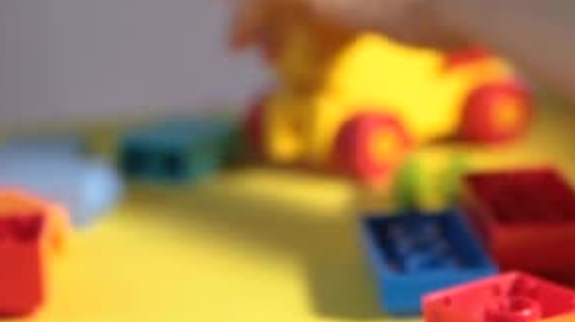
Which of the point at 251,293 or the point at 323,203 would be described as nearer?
the point at 251,293

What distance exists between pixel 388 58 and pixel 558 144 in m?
0.11

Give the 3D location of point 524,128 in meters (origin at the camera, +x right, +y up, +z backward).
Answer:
(0.14, 0.02, -0.80)

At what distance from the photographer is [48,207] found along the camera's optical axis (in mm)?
640

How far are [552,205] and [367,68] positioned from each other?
0.57 feet

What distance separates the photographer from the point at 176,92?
1.27 meters

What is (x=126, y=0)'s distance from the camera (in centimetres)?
124

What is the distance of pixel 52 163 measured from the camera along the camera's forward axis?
0.73 meters

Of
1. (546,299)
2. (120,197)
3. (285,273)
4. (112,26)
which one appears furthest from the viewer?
(112,26)

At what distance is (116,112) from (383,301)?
0.73 metres

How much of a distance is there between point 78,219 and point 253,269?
112 millimetres

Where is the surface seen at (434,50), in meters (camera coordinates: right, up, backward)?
(0.07, 0.05, -0.67)

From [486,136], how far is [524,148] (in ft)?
0.07

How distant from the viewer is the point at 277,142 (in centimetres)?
76

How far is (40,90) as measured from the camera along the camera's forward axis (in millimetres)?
1274

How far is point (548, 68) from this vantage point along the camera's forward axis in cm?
61

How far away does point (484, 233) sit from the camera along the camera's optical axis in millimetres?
599

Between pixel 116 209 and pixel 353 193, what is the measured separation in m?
0.12

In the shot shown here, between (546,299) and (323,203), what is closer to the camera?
(546,299)

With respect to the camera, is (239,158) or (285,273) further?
(239,158)

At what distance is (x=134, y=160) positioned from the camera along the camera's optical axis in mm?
774

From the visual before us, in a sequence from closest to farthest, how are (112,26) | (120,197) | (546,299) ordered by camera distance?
(546,299) → (120,197) → (112,26)

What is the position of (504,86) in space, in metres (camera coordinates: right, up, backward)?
(0.12, 0.04, -0.79)
